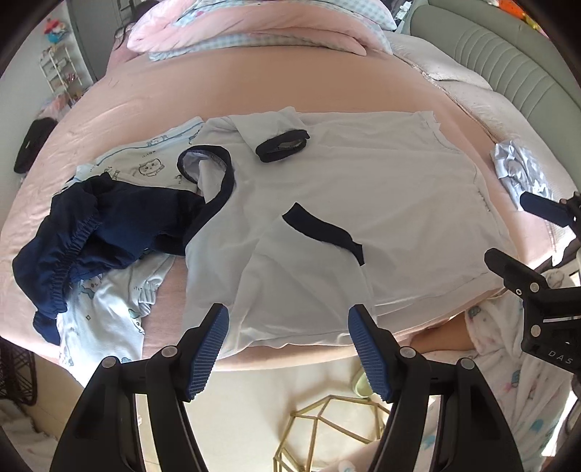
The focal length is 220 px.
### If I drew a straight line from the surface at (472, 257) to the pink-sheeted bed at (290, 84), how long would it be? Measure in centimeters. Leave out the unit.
46.0

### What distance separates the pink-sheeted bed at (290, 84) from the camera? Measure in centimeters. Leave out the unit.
38.3

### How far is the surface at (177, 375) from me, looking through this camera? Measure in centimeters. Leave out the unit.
6.3

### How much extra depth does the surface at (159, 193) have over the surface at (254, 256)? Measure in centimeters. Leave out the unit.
3.3

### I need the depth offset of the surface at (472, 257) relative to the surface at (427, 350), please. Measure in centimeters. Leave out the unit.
-13.9

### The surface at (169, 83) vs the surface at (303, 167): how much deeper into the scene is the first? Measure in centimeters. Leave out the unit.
15.2

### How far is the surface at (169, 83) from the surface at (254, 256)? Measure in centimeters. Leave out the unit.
57.9

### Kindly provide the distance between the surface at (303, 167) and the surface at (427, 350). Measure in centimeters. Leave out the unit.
40.9

